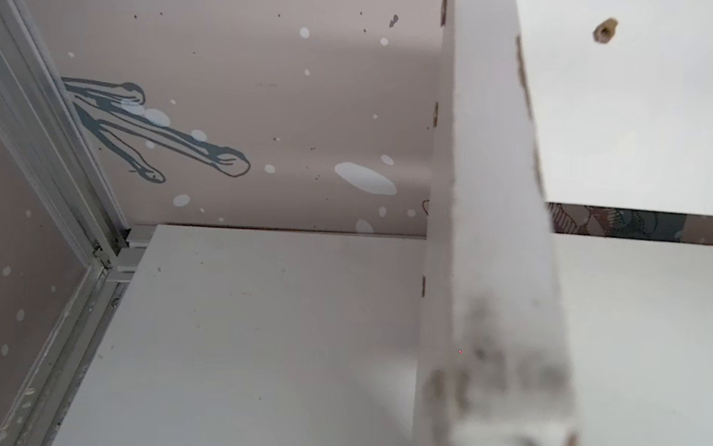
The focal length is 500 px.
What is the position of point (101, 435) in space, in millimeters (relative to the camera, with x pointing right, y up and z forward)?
(-183, -149, 421)

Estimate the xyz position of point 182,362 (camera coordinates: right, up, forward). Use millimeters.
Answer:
(-138, -109, 455)

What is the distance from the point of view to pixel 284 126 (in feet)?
1.617

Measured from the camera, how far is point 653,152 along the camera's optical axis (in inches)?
6.30

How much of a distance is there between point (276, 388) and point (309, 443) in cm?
5.4

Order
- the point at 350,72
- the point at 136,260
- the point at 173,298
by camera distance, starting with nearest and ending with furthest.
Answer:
the point at 350,72
the point at 173,298
the point at 136,260

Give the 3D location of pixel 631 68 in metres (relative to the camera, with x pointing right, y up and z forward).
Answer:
(0.087, 0.046, 0.145)

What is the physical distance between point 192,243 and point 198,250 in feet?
0.039

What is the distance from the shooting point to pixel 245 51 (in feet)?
1.487

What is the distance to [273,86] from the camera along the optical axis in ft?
1.542

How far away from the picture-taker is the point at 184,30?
1.469ft

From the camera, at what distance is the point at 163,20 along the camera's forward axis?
445 millimetres

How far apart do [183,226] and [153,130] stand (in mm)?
110

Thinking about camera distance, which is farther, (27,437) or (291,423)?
(27,437)

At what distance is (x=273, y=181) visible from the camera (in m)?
0.534

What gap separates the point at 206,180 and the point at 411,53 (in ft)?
0.790

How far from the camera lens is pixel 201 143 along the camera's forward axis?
0.516 m

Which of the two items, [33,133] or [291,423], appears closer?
[291,423]

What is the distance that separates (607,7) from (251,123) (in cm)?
39.3

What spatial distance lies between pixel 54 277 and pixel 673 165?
547 millimetres

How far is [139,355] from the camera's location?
463 millimetres

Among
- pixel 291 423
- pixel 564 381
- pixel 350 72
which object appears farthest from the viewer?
pixel 350 72

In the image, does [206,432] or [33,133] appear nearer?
[206,432]
